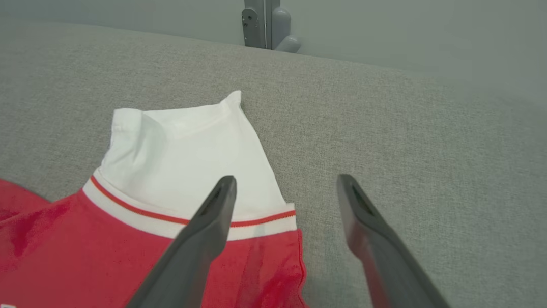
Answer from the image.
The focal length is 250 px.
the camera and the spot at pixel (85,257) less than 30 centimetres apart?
Yes.
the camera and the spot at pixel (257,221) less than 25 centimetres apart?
Yes.
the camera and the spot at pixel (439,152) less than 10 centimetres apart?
No.
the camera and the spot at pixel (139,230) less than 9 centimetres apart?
No.
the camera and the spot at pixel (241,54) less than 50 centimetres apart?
Yes.
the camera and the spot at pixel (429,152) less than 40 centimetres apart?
Yes.
